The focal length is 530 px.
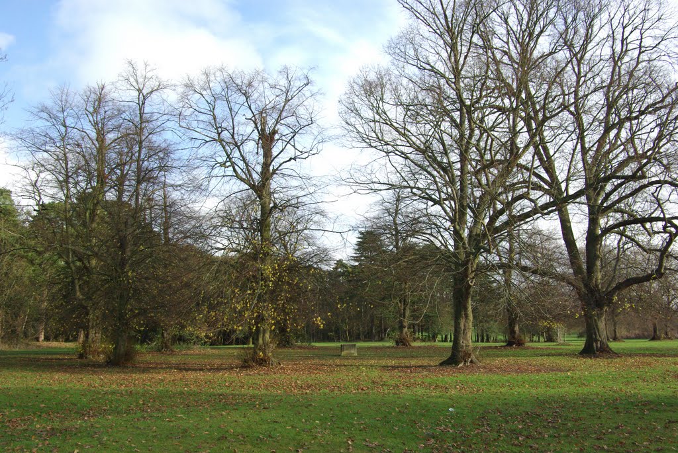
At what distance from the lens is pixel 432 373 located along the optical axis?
17078mm

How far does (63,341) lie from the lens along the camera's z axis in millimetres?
46219

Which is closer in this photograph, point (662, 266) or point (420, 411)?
point (420, 411)

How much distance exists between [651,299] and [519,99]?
47.5ft

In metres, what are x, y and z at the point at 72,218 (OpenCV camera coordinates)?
(-12.33, -0.37, 24.47)

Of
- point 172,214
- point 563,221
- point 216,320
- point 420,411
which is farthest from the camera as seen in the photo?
point 563,221

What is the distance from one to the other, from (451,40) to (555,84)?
170 inches

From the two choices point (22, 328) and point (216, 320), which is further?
point (22, 328)

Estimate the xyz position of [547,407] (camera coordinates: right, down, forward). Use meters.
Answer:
(4.39, 3.81, 11.10)

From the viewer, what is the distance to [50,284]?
23297 millimetres

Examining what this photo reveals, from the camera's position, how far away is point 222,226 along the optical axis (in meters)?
18.7

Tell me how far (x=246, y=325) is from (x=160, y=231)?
598 centimetres

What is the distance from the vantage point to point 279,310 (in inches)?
761

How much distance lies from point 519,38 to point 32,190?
22.2 m

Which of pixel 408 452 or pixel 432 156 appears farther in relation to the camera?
pixel 432 156

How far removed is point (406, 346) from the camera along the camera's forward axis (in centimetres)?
3834

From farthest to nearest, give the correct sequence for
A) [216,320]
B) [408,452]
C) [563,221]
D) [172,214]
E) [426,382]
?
[563,221], [172,214], [216,320], [426,382], [408,452]

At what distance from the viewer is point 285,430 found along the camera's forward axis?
895 centimetres

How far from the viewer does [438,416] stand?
402 inches

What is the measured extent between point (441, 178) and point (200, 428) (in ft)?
43.3

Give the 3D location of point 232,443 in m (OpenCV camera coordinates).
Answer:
(-1.64, 3.32, 8.09)

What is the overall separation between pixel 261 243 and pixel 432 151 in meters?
7.23

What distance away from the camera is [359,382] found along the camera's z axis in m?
15.2
